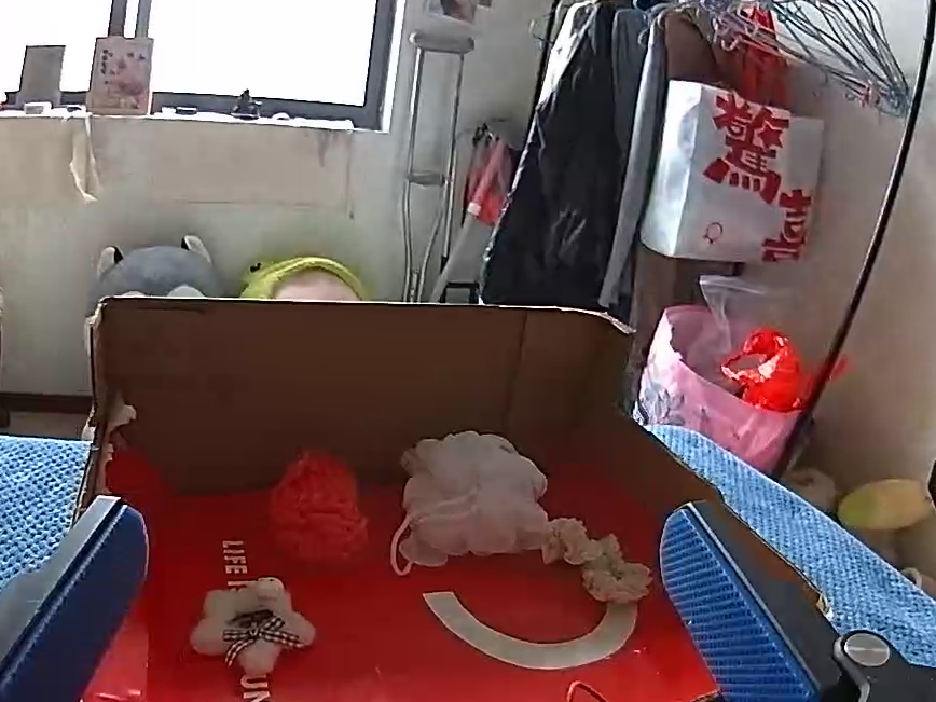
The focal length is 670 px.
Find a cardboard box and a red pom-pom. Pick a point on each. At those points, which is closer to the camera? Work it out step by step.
Cardboard box: pixel (217, 388), depth ≈ 41.4 cm
Red pom-pom: pixel (318, 520), depth ≈ 36.2 cm
Compare the depths: 36.2 < 41.4
Closer to the camera: red pom-pom
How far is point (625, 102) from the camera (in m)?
1.200
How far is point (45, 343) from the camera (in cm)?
182.6
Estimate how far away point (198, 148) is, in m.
1.810
